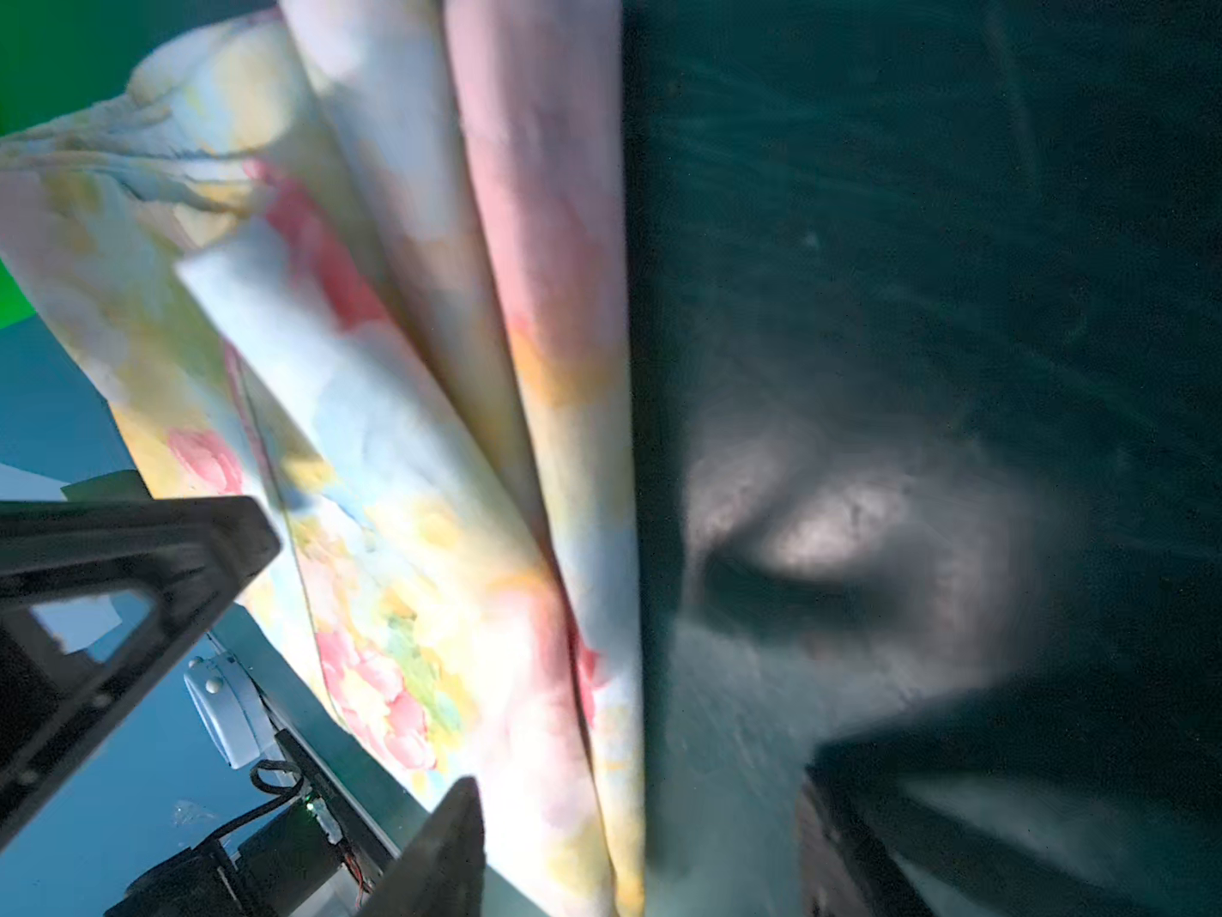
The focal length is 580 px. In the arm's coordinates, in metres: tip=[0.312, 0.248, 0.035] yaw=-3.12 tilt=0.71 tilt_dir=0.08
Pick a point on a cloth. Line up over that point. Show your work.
Cloth: at (414, 491)
Spot straight below the gripper: (697, 717)
Gap right in the image ≈ -0.040 m
Gap up in the image ≈ 0.043 m
Image right, in the arm's axes = (cos(yaw), sin(yaw)) = (cos(-3.12), sin(-3.12)) = (-1.000, -0.022)
Image up, in the arm's axes = (-sin(yaw), cos(yaw)) = (0.022, -1.000)
Move = gap right × image right + gap up × image up = -0.040 × (-1.000, -0.022) + 0.043 × (0.022, -1.000) = (0.041, -0.042) m
New position = tip + move = (0.312, 0.248) + (0.041, -0.042) = (0.353, 0.206) m
Distance to move = √(0.041² + (-0.042)²) = 0.059 m
Already lined up (within 0.02 m)? 0.059 ≥ 0.02, so no
